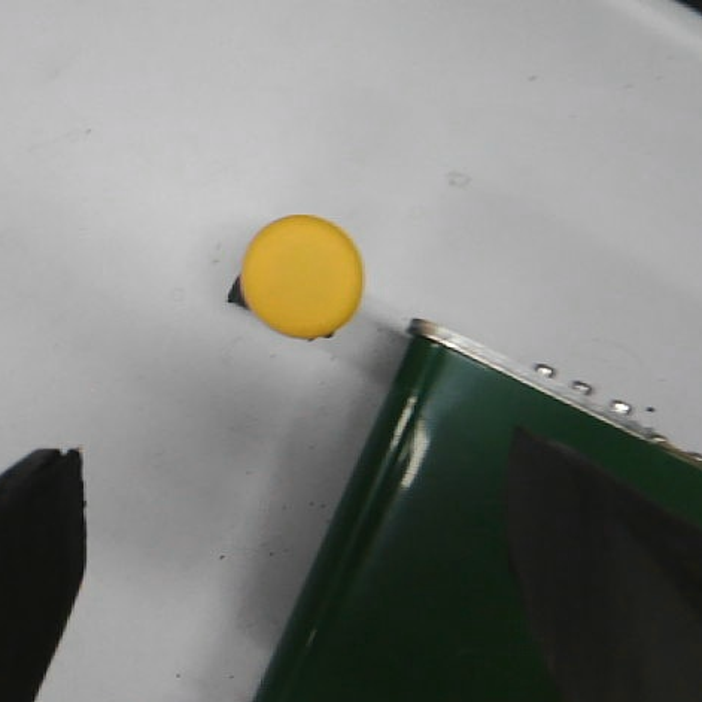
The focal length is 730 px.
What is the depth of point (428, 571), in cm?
23.1
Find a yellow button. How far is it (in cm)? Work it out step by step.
Pixel: (301, 274)
Opposite edges: (302, 215), (302, 337)
Apparent size = 337 − 215 = 122 px
Actual size ≈ 3.8 cm
Distance from the camera = focal length × actual size / apparent size = 730 × 3.8 / 122 = 22.7 cm
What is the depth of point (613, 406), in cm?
30.7
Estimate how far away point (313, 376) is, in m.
0.296
